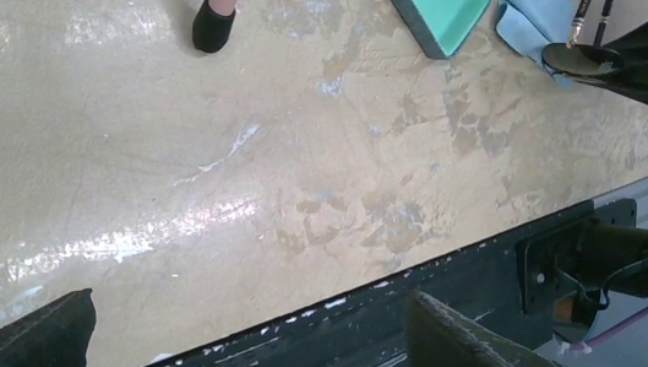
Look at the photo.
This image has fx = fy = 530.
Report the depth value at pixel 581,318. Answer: It's 54.2cm away.
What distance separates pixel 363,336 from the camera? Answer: About 38.1cm.
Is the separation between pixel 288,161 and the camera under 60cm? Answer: Yes.
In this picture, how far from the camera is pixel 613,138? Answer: That's 57.5cm.
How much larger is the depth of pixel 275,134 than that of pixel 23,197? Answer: My estimate is 8.3cm.
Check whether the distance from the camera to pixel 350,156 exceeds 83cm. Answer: No.
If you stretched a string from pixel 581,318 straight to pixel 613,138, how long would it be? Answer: ~18.9cm
